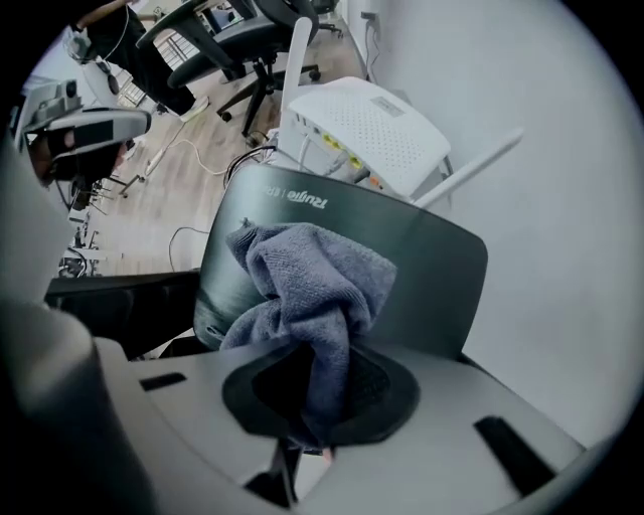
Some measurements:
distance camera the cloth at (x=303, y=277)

It's 3.7 inches away.

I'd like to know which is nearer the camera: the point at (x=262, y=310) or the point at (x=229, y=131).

The point at (x=262, y=310) is in front.

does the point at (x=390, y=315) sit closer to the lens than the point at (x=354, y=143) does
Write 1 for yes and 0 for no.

1

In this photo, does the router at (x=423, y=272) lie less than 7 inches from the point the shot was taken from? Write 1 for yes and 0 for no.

1

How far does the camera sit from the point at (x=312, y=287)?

3.6 inches from the camera.

